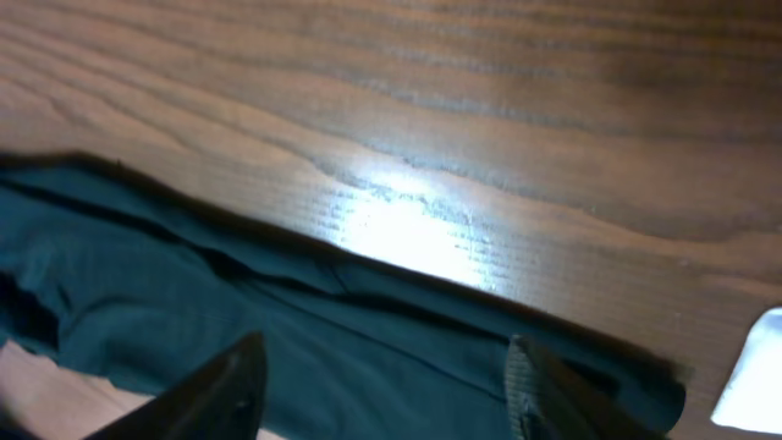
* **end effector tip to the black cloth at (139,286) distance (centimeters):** 24
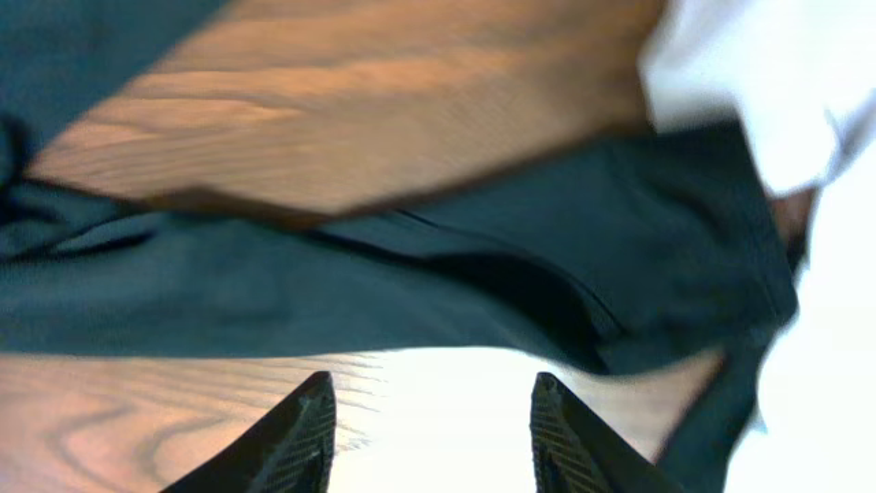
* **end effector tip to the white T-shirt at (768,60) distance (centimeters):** 17
